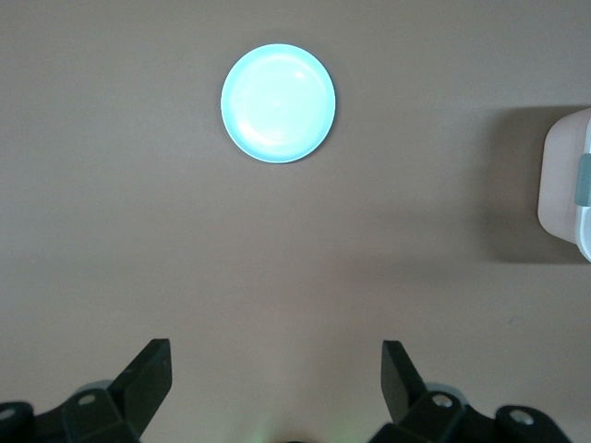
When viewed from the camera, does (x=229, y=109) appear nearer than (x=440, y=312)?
Yes

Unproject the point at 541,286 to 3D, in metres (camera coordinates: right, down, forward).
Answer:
(0.422, 0.106, 0.615)

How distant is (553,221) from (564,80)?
225 millimetres

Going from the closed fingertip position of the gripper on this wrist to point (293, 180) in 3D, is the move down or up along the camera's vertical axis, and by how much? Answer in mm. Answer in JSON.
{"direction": "up", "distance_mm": 139}

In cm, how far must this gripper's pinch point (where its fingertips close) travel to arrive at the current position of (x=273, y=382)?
56.3

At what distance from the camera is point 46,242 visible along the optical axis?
2.153ft

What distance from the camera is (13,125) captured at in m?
0.625

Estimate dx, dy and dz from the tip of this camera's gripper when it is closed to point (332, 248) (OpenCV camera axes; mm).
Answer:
(70, -22, 462)

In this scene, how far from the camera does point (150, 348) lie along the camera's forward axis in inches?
5.68

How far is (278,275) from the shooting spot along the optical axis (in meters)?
0.640

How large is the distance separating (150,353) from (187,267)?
1.750 ft

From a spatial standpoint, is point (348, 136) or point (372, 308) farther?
point (372, 308)

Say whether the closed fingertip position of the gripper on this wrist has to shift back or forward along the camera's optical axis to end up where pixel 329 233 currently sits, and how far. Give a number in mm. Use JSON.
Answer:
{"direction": "forward", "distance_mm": 458}

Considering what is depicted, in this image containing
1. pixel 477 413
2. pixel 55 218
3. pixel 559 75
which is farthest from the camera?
pixel 55 218

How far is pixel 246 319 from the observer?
0.657m

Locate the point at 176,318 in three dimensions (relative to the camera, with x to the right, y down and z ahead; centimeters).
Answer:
(-22.7, 17.4, 66.5)

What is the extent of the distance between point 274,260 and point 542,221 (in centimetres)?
44.8

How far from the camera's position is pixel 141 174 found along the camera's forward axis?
0.626 m

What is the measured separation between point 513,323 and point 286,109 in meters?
0.544

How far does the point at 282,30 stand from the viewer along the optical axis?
57.5 cm

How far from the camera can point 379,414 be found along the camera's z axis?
0.672m

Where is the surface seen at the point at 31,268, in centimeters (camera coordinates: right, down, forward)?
(-50.1, 8.0, 66.6)

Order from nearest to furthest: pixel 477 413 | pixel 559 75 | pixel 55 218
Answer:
pixel 477 413 → pixel 559 75 → pixel 55 218

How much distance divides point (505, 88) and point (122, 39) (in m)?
0.632

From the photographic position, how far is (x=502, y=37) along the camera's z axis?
1.826ft

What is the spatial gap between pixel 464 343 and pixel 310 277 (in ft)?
0.990

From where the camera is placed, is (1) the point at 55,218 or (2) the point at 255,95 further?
(1) the point at 55,218
